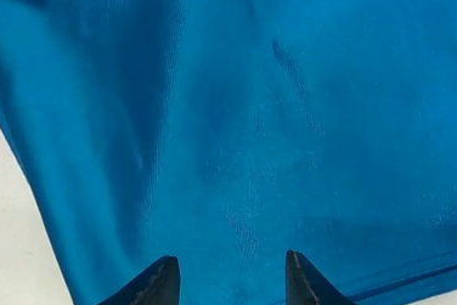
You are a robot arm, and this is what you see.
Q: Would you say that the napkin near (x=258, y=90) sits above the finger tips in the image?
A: yes
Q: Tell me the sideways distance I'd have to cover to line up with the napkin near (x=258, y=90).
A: 10mm to the right
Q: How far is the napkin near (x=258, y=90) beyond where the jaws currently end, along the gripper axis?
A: 100mm
